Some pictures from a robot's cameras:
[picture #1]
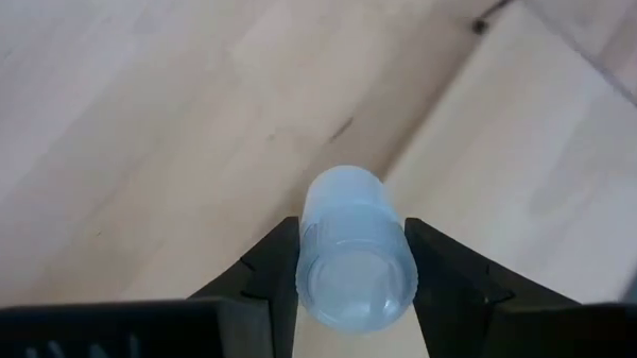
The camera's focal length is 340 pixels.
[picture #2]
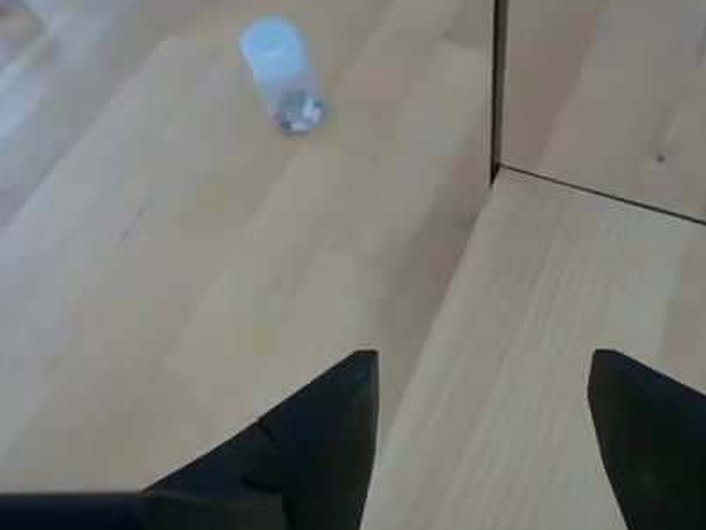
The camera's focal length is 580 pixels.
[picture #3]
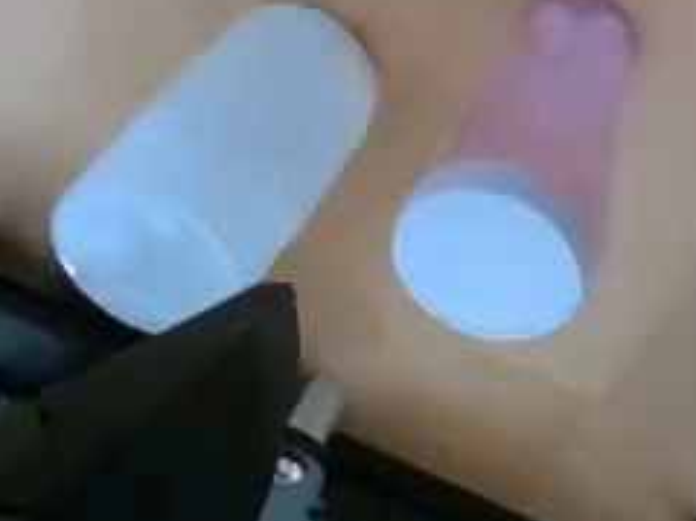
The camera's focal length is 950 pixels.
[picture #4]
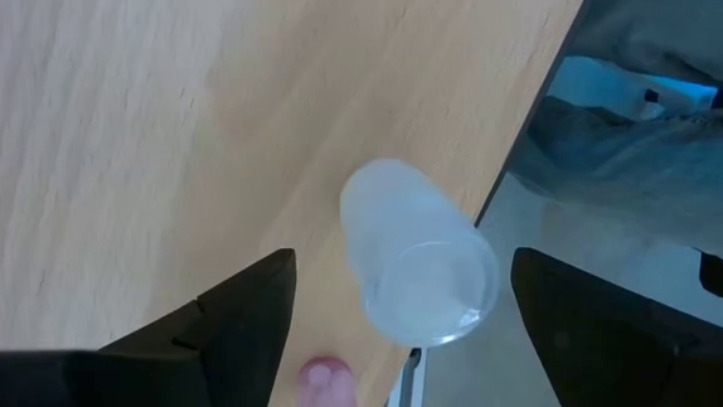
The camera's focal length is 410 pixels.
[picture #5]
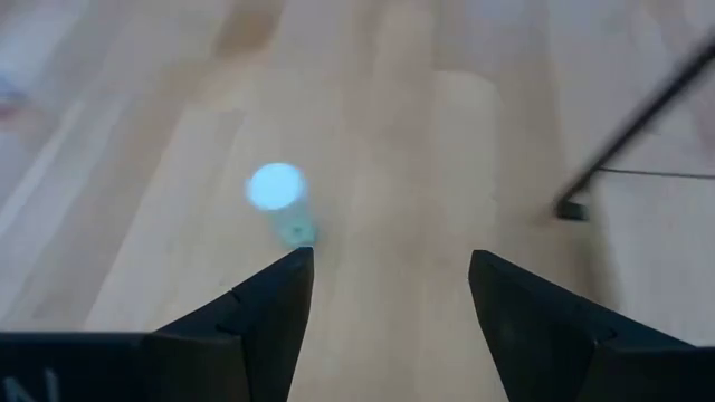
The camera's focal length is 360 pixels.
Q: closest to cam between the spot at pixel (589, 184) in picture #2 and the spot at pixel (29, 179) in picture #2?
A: the spot at pixel (589, 184) in picture #2
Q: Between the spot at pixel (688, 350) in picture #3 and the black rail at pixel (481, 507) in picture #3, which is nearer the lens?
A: the spot at pixel (688, 350) in picture #3
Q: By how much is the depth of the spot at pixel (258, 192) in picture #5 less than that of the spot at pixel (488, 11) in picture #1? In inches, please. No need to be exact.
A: 4 inches
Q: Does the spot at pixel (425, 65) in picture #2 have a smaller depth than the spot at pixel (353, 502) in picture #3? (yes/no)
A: no
